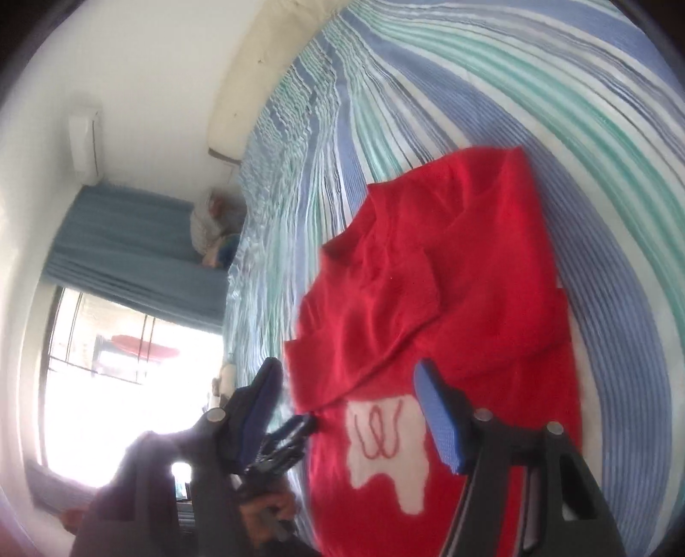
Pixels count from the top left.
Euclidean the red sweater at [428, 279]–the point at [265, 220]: 93.3cm
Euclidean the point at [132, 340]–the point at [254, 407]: 309.0cm
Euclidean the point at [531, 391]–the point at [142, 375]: 312.8cm
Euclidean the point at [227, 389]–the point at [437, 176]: 95.8cm
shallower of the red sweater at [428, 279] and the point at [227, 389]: the red sweater at [428, 279]
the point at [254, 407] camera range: 8.4cm
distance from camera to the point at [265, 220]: 101.9cm
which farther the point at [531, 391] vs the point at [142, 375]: the point at [142, 375]
